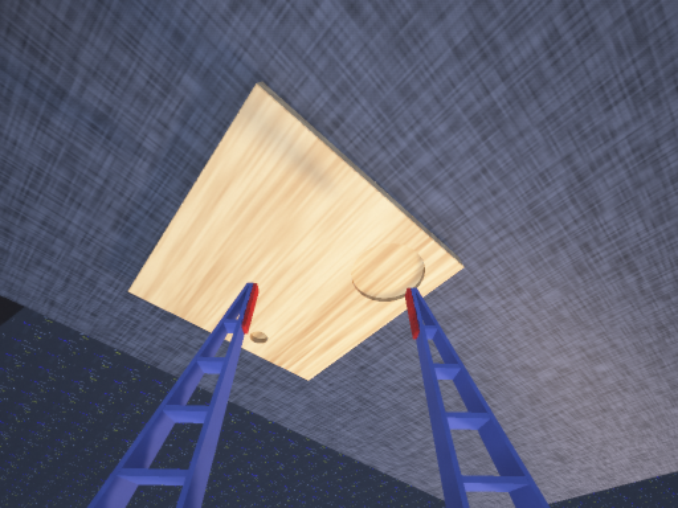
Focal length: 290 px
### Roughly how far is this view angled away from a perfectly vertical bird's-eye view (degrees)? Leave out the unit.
34

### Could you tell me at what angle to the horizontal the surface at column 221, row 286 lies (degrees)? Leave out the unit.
0

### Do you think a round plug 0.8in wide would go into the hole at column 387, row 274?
yes

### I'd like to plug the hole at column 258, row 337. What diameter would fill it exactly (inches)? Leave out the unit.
0.5

